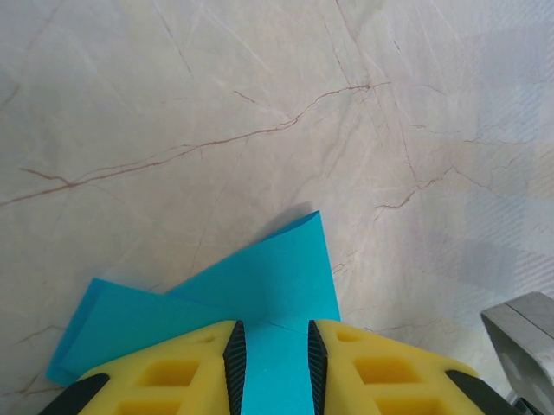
What's the depth to the spot at (386, 361)? 7.0 centimetres.
Depth to the paper plane located at (260, 277), please. 9.5 centimetres.
Measure the spot at (298, 17) to the paper plane located at (260, 277), straight line. 7.2 centimetres.
Work out how far the spot at (237, 190) is from the table located at (260, 104). 2.3 centimetres.
